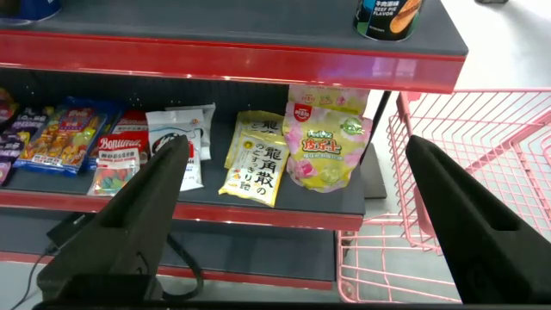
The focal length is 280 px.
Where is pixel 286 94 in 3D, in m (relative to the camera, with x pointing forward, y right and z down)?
(0.742, 0.033, -0.162)

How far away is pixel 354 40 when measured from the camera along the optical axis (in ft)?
0.97

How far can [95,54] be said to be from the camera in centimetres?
31.5

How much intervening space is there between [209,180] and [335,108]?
1.105 ft

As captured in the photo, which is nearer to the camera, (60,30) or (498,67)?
(60,30)

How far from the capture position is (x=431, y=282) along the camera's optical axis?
99.7 cm

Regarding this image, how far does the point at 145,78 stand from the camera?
2.437ft

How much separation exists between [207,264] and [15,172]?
1.934ft

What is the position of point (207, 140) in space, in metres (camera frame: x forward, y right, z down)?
(0.725, -0.171, -0.039)

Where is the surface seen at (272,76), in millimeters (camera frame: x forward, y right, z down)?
(313, -1, -89)

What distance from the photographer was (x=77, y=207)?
0.68m

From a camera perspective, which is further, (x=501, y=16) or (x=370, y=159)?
(x=501, y=16)

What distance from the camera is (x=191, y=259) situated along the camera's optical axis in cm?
95.6

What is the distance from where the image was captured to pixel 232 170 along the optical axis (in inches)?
26.28

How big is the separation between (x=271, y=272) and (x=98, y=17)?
2.789 ft

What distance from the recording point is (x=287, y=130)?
1.916 ft

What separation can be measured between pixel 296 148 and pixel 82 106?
616 millimetres

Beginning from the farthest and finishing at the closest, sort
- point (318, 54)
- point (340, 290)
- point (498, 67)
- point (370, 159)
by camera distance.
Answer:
point (498, 67), point (370, 159), point (340, 290), point (318, 54)

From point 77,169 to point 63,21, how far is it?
1.509 ft

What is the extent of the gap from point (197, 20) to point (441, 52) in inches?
10.56

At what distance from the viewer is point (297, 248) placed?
3.220ft

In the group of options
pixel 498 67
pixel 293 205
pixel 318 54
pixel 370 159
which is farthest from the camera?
pixel 498 67

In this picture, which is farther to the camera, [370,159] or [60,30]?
[370,159]
